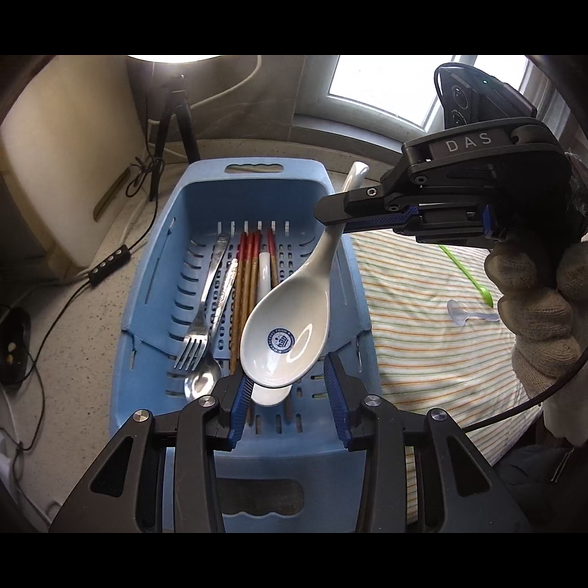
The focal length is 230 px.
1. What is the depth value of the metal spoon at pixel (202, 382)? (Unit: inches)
6.8
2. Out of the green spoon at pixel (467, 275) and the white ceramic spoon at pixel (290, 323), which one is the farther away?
green spoon
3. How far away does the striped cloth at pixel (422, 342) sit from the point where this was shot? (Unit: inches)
8.1
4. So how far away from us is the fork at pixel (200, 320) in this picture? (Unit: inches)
8.2
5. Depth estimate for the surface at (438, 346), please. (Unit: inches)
8.1
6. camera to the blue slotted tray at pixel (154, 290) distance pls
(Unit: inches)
6.5
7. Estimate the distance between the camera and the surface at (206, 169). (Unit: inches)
9.1
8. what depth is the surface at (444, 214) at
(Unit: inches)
4.3
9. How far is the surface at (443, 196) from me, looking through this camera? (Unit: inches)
3.2
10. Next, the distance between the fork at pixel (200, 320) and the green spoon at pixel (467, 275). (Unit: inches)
15.0
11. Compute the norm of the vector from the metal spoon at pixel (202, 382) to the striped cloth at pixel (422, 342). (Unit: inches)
8.6
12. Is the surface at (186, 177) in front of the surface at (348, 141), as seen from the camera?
Yes.
